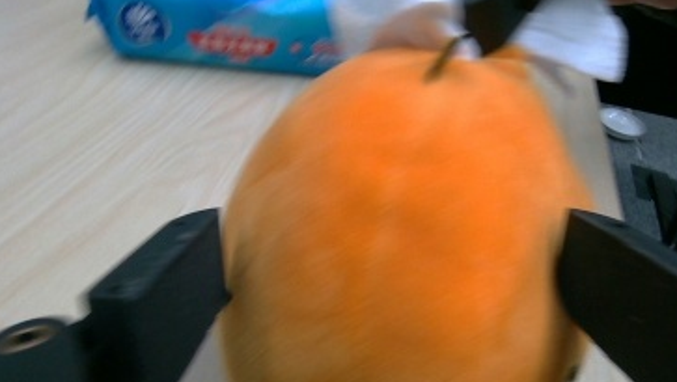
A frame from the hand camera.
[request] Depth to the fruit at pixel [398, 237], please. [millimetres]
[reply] 85
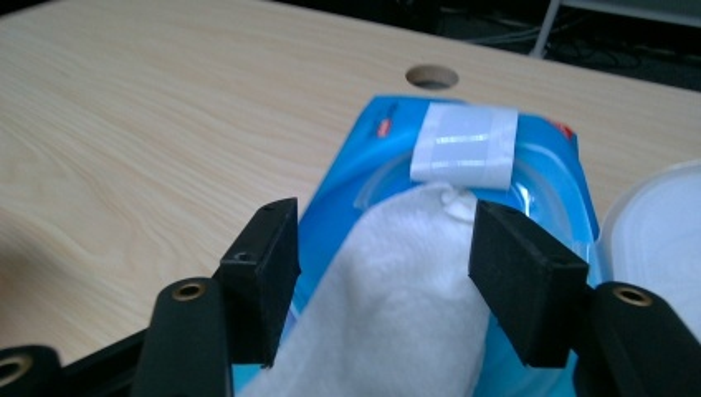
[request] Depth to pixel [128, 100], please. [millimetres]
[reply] 330
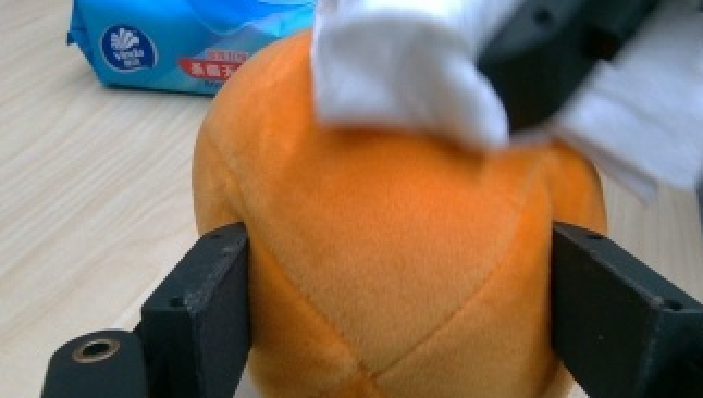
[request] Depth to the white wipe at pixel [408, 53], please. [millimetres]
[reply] 76
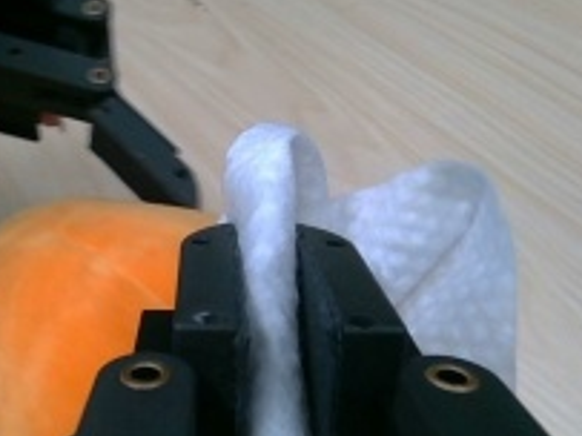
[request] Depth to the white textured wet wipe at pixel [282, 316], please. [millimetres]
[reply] 90
